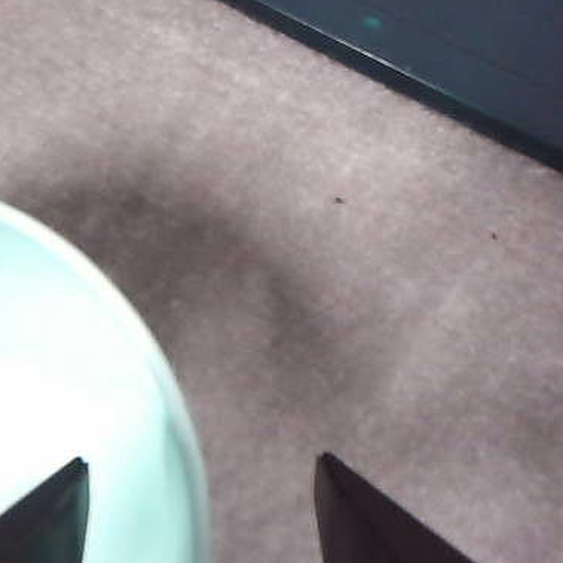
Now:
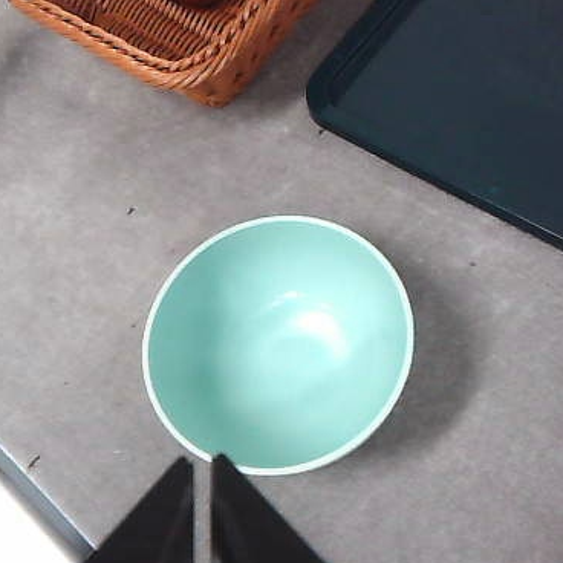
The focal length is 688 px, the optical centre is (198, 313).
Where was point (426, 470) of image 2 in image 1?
out of view
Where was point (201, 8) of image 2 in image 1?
out of view
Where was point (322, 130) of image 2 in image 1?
out of view
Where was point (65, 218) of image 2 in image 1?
out of view
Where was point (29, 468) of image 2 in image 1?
out of view
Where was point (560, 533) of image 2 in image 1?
out of view
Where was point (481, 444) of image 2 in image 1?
out of view
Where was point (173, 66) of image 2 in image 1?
out of view
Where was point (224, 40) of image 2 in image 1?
out of view
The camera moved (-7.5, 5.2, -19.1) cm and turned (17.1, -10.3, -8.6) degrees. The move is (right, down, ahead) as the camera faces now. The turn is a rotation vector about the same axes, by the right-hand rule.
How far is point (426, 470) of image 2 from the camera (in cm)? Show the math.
Match in image 1: out of view, so can't triangulate
Estimated depth ≈ 31.1 cm
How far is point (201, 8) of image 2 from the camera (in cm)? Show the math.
Match in image 1: out of view, so can't triangulate
Estimated depth ≈ 45.0 cm
